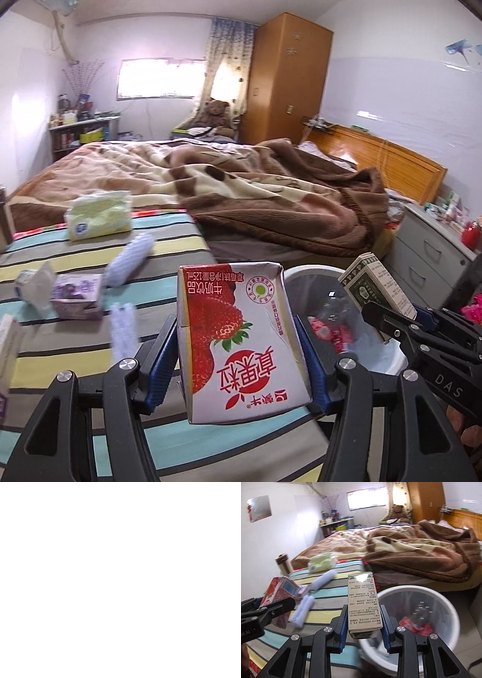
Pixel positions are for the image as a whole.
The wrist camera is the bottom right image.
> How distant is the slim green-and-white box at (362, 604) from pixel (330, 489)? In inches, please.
124.9in
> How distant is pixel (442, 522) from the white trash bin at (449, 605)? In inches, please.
66.0in
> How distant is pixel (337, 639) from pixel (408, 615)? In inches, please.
12.9in
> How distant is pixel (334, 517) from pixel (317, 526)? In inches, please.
19.5in
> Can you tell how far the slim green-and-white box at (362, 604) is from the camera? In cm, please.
10.1cm
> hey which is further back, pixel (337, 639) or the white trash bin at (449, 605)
the white trash bin at (449, 605)
